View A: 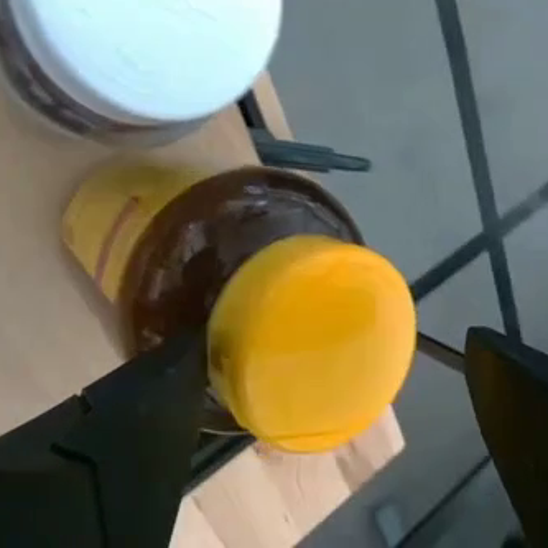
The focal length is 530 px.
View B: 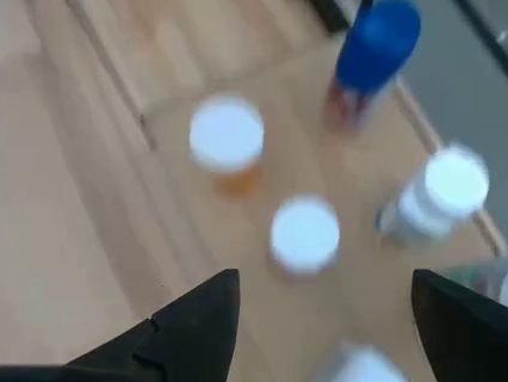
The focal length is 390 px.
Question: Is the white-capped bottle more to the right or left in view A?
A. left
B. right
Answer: A

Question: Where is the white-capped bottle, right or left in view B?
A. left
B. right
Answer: B

